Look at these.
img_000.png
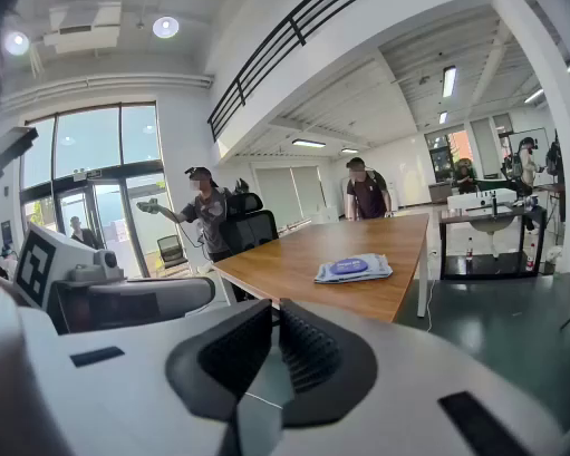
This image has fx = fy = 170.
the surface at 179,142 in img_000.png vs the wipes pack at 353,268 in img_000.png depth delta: 2.80 metres
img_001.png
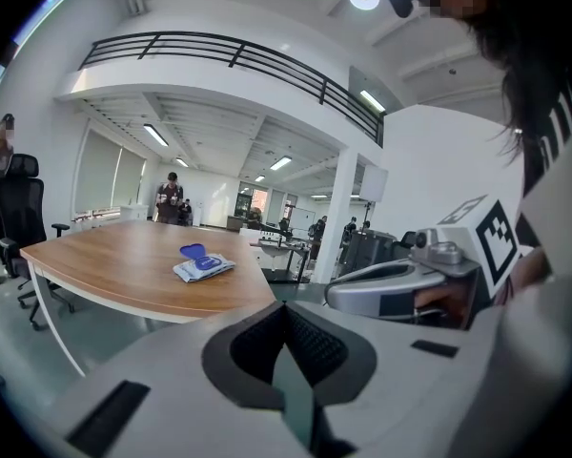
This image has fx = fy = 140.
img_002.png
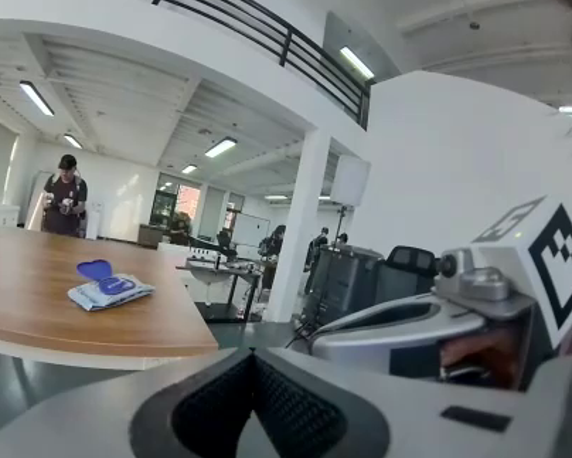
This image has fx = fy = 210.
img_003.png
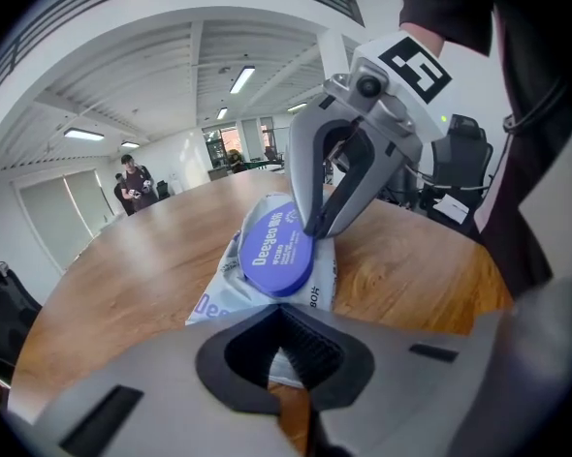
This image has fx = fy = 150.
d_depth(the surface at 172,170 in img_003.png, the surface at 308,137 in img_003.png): 4.34 metres
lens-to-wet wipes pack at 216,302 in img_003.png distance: 0.10 metres
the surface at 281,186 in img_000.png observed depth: 5.38 metres
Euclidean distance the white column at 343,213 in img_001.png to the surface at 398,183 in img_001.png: 1.21 metres
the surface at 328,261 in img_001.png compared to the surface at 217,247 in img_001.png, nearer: The surface at 217,247 in img_001.png
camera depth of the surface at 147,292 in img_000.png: 0.10 metres
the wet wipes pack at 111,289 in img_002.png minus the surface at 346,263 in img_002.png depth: -1.64 metres
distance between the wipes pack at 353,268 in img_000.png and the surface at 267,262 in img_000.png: 0.46 metres
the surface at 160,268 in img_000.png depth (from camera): 3.25 metres
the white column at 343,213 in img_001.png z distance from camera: 2.24 metres
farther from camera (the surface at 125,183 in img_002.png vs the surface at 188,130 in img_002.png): The surface at 125,183 in img_002.png
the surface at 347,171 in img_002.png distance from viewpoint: 1.79 metres
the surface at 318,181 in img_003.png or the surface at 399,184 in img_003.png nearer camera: The surface at 318,181 in img_003.png
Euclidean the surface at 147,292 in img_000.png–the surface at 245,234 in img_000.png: 1.30 metres
